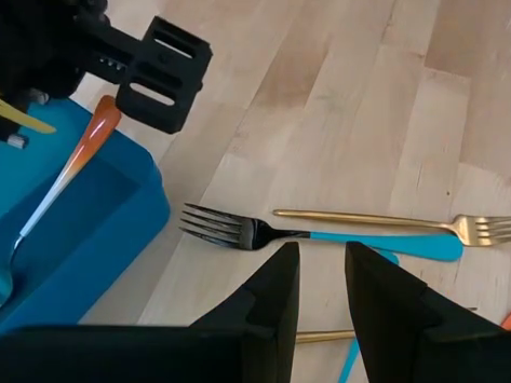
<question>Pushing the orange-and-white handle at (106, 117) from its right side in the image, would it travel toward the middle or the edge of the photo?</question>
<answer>The edge.</answer>
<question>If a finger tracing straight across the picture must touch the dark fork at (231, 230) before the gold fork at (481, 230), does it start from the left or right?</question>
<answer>Left.</answer>
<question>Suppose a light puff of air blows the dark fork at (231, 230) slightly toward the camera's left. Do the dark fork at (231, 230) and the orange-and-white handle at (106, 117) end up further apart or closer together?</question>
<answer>Closer together.</answer>
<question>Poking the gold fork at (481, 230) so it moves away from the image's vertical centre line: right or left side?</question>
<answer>Left.</answer>
